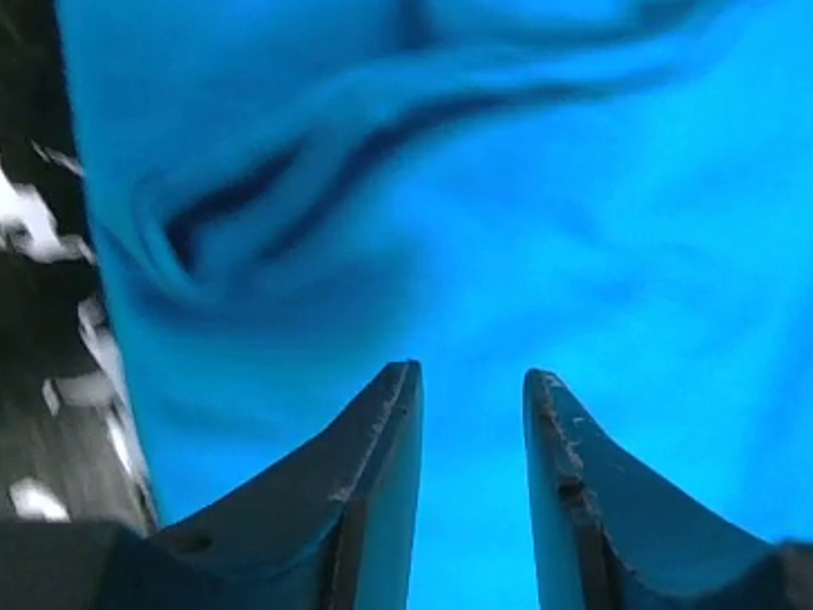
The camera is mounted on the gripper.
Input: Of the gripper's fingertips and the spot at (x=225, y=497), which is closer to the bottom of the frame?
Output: The spot at (x=225, y=497).
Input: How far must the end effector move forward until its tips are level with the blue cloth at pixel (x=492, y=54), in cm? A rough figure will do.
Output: 5
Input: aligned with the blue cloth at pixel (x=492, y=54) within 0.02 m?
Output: No.
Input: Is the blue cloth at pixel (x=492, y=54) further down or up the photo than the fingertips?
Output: Up.
